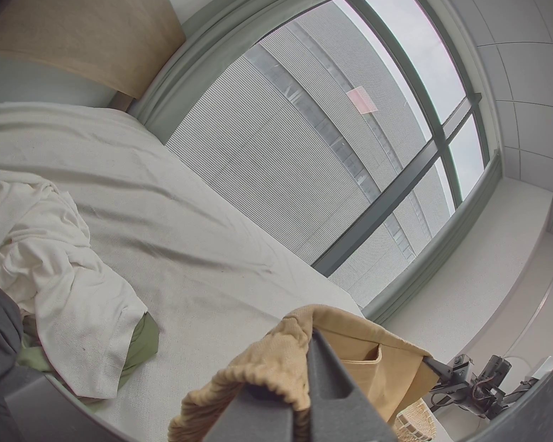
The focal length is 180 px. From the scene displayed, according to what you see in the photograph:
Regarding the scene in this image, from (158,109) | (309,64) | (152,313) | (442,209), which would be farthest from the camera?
(442,209)

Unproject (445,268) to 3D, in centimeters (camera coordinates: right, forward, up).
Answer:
(180.3, 145.0, -49.6)

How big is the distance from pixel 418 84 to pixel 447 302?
202.2 cm

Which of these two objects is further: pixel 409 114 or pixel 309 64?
pixel 409 114

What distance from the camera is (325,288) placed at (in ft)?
3.373

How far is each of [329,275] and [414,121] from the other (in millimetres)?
1468

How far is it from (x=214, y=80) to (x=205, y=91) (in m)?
0.070

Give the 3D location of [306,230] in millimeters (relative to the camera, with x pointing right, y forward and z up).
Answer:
(209, 1285, -63)

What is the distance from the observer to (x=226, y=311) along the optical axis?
323 millimetres

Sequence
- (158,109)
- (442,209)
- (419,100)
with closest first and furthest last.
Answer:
(158,109)
(419,100)
(442,209)

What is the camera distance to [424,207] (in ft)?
4.410

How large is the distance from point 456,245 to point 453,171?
0.816 meters

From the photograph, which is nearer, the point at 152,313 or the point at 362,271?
the point at 152,313

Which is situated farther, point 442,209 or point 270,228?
point 442,209

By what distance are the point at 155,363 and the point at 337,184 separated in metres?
1.280

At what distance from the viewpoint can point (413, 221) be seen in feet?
4.454

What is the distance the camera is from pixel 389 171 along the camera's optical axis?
128.3cm

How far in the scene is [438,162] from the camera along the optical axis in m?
1.277

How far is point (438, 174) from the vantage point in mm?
1304

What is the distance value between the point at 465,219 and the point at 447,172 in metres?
0.550

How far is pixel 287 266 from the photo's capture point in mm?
848

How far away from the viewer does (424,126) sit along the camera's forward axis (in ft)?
3.961

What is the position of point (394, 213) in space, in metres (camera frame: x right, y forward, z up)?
(0.925, 1.282, 0.072)
